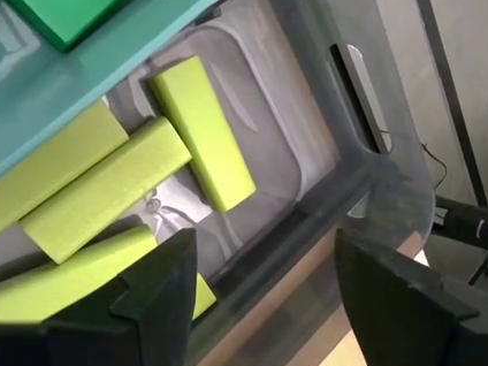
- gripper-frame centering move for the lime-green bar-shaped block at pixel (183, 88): 31 mm left and 36 mm up
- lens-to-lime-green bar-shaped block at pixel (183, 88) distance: 177 mm
